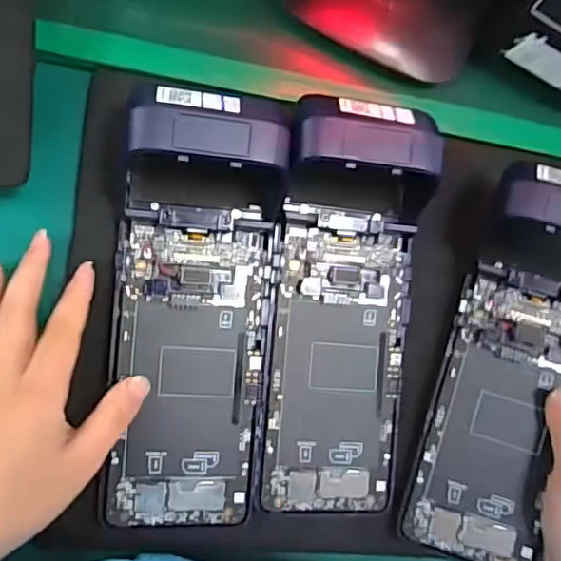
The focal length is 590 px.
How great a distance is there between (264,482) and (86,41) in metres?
0.253

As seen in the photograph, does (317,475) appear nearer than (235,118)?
No

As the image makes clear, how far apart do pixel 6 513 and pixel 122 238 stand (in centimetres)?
13.8

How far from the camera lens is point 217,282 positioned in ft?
1.029

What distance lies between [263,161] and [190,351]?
0.348ft

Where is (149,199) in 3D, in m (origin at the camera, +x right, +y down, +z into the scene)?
(-0.070, -0.043, 0.317)

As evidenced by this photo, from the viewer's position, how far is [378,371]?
335 mm

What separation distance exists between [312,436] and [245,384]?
0.047m

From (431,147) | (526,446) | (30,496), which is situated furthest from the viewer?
(526,446)

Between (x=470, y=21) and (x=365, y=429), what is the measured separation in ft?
0.792

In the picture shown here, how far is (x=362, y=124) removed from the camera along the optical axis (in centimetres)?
29.9

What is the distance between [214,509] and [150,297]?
11.7cm

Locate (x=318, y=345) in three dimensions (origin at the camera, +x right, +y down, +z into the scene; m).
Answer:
(0.021, 0.036, 0.327)

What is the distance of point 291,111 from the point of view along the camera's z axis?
0.306 metres

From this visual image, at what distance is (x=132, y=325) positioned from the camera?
1.001 ft

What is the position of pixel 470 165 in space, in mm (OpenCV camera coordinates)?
(116, -70, 363)

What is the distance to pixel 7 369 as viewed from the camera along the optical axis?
0.907 feet

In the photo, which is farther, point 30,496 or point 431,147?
point 431,147

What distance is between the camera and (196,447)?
0.312m

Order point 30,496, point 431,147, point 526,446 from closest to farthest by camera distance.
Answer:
point 30,496
point 431,147
point 526,446

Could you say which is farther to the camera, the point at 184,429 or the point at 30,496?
the point at 184,429

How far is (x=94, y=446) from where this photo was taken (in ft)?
0.930

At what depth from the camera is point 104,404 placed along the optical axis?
28.7 centimetres
